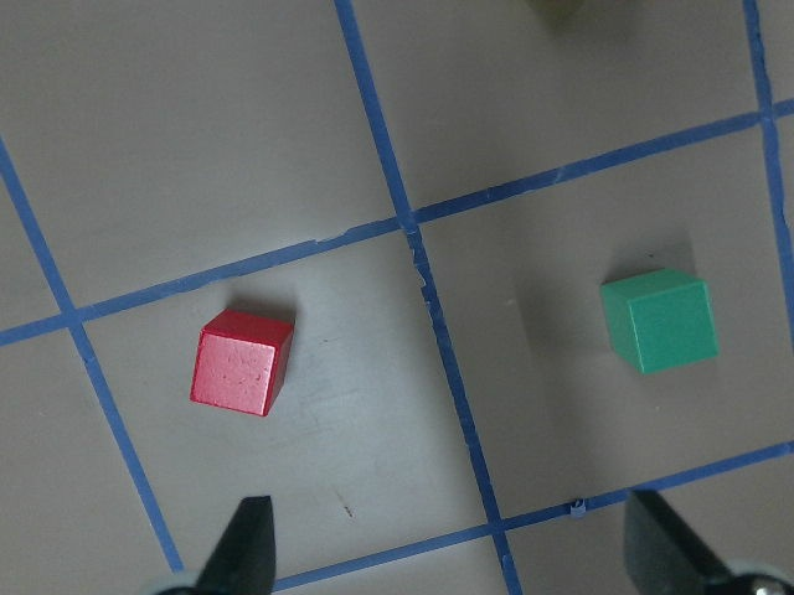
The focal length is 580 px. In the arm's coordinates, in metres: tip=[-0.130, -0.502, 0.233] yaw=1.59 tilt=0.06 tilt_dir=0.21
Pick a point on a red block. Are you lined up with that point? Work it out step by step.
Red block: at (243, 347)
Going straight down, the gripper lands at: (416, 323)
Error right in the image ≈ -0.106 m
Error up in the image ≈ -0.001 m
Image right, in the arm's axes = (cos(yaw), sin(yaw)) = (cos(1.59), sin(1.59)) = (-0.019, 1.000)
Image up, in the arm's axes = (-sin(yaw), cos(yaw)) = (-1.000, -0.019)
Move = error right * image right + error up * image up = -0.106 * (-0.019, 1.000) + (-0.001) * (-1.000, -0.019) = (0.003, -0.106) m
New position = tip + move = (-0.130, -0.502) + (0.003, -0.106) = (-0.127, -0.608) m
Distance to move = sqrt(0.003^2 + (-0.106)^2) = 0.106 m
Lined up (within 0.02 m)? 0.106 >= 0.02, so no
